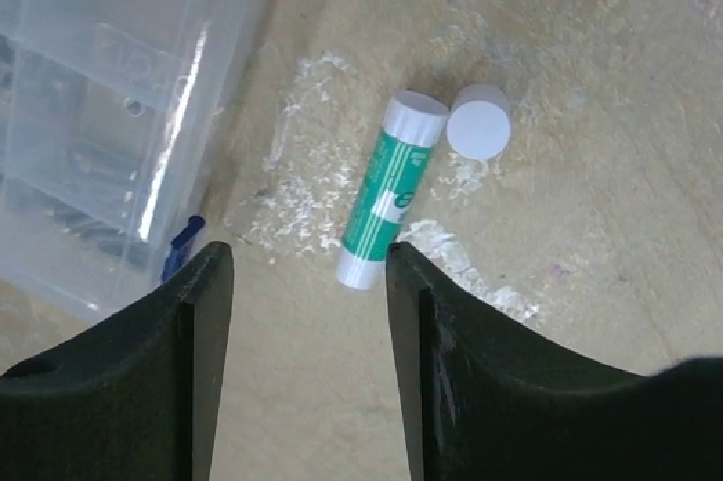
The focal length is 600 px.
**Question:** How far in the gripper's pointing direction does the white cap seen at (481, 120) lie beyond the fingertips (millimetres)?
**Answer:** 60 mm

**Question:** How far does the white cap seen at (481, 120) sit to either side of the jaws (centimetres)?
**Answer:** Right 5.3 cm

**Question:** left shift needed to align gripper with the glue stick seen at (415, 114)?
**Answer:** No

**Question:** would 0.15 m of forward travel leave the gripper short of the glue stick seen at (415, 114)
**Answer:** No

